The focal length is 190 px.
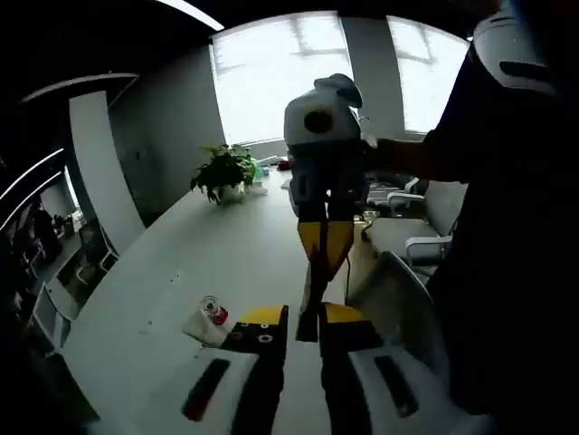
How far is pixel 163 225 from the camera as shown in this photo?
39.75 inches

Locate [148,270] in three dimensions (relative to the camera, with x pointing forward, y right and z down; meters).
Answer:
(0.646, -0.640, 0.236)

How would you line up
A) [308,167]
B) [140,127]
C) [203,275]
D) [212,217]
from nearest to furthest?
[308,167]
[203,275]
[212,217]
[140,127]

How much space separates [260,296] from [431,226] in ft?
4.094

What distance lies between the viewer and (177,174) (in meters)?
2.583

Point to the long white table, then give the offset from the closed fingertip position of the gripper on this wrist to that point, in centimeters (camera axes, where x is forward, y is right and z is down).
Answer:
(236, 245), offset (61.0, -22.2, 6.0)

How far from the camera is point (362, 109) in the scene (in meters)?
1.961

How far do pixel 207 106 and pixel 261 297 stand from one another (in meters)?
2.568

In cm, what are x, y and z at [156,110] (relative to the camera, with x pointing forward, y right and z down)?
(204.1, -210.5, -165.8)

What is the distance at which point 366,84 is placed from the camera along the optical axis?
5.858 ft

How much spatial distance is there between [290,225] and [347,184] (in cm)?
63.7

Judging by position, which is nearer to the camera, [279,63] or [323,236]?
[323,236]

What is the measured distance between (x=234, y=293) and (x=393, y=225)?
1.147 meters

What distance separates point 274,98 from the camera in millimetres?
2049

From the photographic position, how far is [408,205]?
1.447 metres

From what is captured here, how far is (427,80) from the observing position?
1.589 metres

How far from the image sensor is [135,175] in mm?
2569

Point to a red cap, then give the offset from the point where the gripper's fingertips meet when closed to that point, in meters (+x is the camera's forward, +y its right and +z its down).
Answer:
[223,315], offset (0.202, -0.135, 0.145)

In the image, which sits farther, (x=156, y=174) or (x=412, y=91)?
(x=156, y=174)
